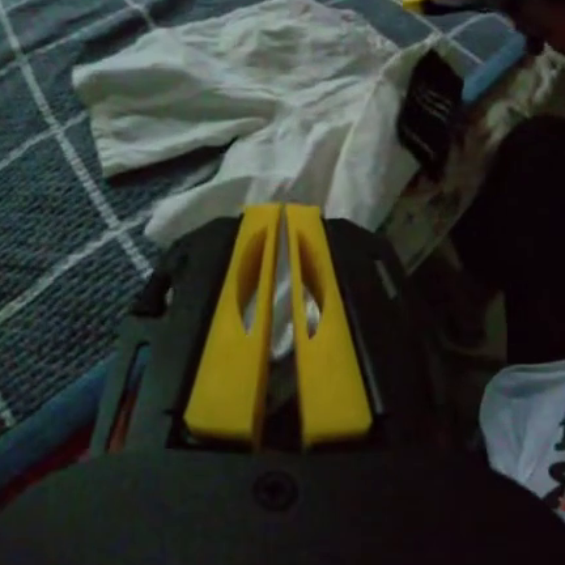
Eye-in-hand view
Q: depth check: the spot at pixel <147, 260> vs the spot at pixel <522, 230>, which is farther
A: The spot at pixel <522, 230> sits farther back.
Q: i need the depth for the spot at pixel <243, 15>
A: Maybe 46.0 cm.
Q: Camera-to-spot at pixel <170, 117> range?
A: 39.3 cm from the camera.
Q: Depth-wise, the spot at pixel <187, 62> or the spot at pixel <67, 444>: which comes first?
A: The spot at pixel <67, 444> is nearer.
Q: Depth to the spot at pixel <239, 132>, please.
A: Roughly 38.9 cm.
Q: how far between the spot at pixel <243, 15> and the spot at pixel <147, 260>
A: I'd say 40.2 cm.
